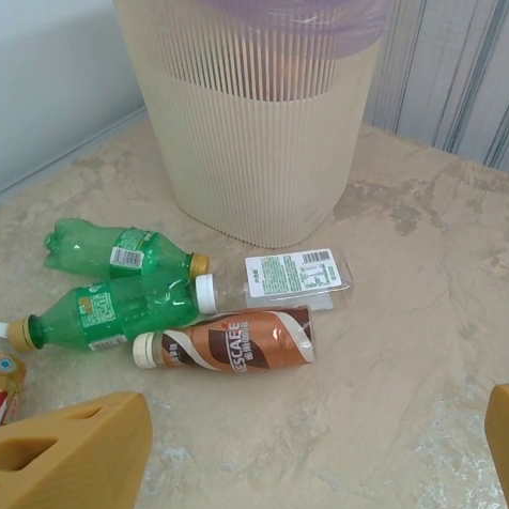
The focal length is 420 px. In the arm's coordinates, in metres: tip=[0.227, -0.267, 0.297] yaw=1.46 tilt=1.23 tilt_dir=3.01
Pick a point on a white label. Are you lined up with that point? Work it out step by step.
White label: at (289, 278)
Spot straight below the gripper: below the image
Gap right in the image: about -0.012 m
Gap up in the image: about 0.238 m
Image right, in the arm's axes = (cos(yaw), sin(yaw)) = (cos(1.46), sin(1.46)) = (0.111, 0.994)
Image up, in the arm's axes = (-sin(yaw), cos(yaw)) = (-0.994, 0.111)
Move = gap right * image right + gap up * image up = -0.012 * (0.111, 0.994) + 0.238 * (-0.994, 0.111) = (-0.238, 0.014) m
Target = tip + move = (0.227, -0.267) + (-0.238, 0.014) = (-0.011, -0.253) m
Distance to move = sqrt((-0.238)^2 + 0.014^2) = 0.238 m
Lined up (within 0.02 m)? 0.238 >= 0.02, so no
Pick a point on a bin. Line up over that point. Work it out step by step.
Bin: at (257, 128)
Spot straight below the gripper: below the image
Gap right in the image: about -0.045 m
Gap up in the image: about 0.293 m
Image right, in the arm's axes = (cos(yaw), sin(yaw)) = (cos(1.46), sin(1.46)) = (0.111, 0.994)
Image up, in the arm's axes = (-sin(yaw), cos(yaw)) = (-0.994, 0.111)
Move = gap right * image right + gap up * image up = -0.045 * (0.111, 0.994) + 0.293 * (-0.994, 0.111) = (-0.296, -0.012) m
Target = tip + move = (0.227, -0.267) + (-0.296, -0.012) = (-0.069, -0.279) m
Distance to move = sqrt((-0.296)^2 + (-0.012)^2) = 0.296 m
Lined up before moving (within 0.02 m)? 0.296 >= 0.02, so no
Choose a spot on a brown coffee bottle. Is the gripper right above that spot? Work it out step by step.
Brown coffee bottle: at (230, 342)
Spot straight below the gripper: below the image
Gap right in the image: about -0.060 m
Gap up in the image: about 0.154 m
Image right, in the arm's axes = (cos(yaw), sin(yaw)) = (cos(1.46), sin(1.46)) = (0.111, 0.994)
Image up, in the arm's axes = (-sin(yaw), cos(yaw)) = (-0.994, 0.111)
Move = gap right * image right + gap up * image up = -0.060 * (0.111, 0.994) + 0.154 * (-0.994, 0.111) = (-0.160, -0.043) m
Target = tip + move = (0.227, -0.267) + (-0.160, -0.043) = (0.067, -0.310) m
Distance to move = sqrt((-0.160)^2 + (-0.043)^2) = 0.166 m
Lined up (within 0.02 m)? 0.166 >= 0.02, so no
